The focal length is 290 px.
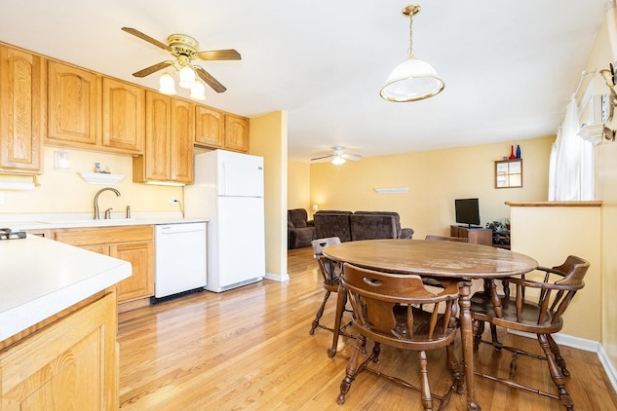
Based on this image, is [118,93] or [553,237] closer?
[553,237]

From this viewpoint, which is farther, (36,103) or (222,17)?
(36,103)

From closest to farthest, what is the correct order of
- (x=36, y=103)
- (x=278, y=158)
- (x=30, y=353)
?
(x=30, y=353)
(x=36, y=103)
(x=278, y=158)

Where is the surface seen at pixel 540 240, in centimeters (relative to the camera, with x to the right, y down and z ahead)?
(182, 27, 225)

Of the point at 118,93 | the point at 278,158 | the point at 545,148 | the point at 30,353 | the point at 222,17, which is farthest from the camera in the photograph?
the point at 545,148

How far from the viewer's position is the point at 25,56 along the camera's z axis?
7.97 feet

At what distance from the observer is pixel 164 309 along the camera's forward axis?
2.84 metres

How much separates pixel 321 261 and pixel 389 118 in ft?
9.75

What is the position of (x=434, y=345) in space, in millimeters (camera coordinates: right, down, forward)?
(585, 651, 1334)

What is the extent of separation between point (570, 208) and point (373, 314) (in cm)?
186

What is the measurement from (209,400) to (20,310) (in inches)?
53.2

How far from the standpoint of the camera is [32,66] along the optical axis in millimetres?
2465

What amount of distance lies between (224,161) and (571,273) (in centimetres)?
317

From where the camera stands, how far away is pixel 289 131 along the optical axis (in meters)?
5.07

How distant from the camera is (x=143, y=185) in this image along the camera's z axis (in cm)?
348

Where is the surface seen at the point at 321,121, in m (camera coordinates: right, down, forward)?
(0.20, -1.31, 4.45)

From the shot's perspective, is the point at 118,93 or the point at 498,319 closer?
the point at 498,319

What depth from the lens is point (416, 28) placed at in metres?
2.11

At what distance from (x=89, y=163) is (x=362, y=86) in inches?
120

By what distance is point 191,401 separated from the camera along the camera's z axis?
1.52 metres

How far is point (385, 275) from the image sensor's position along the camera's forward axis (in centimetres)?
130

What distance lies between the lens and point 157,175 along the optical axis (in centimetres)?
328

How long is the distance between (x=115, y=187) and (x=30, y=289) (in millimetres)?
3112
